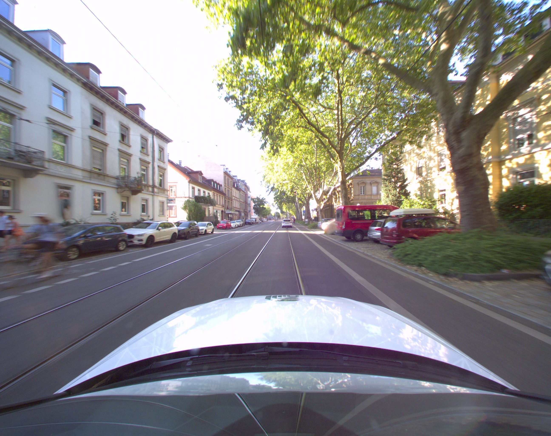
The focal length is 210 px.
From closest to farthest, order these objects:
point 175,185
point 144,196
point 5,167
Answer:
point 5,167 → point 144,196 → point 175,185

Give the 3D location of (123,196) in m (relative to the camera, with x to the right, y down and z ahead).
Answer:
(-15.25, -1.92, 20.18)

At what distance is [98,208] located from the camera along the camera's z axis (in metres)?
17.7

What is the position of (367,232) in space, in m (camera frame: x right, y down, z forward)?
(5.73, 0.98, 13.33)

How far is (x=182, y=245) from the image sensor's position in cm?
1324

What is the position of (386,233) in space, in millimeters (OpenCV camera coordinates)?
(5292, 801, 10132)

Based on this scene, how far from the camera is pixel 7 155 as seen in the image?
39.1 ft

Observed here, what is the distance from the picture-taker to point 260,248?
10718 millimetres

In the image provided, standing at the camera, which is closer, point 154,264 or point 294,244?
point 154,264

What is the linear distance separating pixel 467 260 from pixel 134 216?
2563 centimetres

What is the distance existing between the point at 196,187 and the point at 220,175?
1943 cm

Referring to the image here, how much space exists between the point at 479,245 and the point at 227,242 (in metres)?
12.3

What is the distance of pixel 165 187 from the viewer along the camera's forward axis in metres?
27.0

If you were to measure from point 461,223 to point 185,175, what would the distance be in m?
35.6

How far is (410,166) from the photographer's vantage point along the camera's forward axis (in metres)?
26.7

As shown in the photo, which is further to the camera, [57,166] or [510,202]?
[57,166]

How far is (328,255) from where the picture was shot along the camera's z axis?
8790 mm

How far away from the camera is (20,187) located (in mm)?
12002

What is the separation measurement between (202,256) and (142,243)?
6407 millimetres

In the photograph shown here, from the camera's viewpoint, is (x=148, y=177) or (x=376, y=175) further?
(x=376, y=175)

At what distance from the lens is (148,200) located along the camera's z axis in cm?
2371

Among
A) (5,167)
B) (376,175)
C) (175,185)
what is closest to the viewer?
(5,167)

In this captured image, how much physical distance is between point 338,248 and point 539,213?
1073 centimetres
